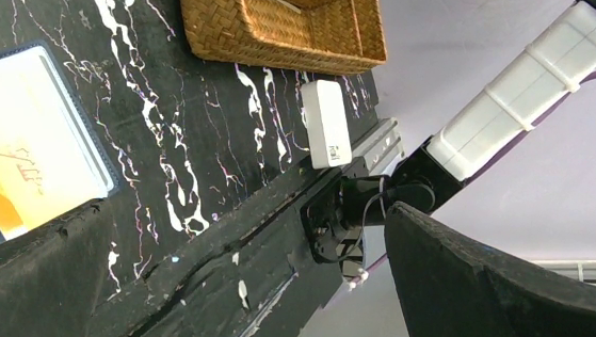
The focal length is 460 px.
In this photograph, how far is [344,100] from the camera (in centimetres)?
66.5

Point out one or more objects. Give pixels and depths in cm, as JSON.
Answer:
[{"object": "card", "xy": [13, 156], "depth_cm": 22.2}]

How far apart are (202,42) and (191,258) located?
6.87 inches

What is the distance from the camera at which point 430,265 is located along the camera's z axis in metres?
0.116

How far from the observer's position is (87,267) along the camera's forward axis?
12.3cm

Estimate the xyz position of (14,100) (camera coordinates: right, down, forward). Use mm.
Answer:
(-147, -35, 224)

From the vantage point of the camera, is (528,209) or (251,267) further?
(528,209)

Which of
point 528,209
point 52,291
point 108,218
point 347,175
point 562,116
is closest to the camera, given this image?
point 52,291

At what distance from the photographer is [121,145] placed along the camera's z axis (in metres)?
0.307

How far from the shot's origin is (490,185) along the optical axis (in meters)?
0.802

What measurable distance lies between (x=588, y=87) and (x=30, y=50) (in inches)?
28.78

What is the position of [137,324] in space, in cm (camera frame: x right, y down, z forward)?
(-11.0, 10.6, 30.7)

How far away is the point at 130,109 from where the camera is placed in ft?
1.041

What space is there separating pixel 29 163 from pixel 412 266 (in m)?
0.201

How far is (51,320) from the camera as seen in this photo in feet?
0.333

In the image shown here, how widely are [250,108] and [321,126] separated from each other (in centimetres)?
11.9

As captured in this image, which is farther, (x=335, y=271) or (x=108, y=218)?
(x=335, y=271)

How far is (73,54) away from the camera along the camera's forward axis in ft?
0.920
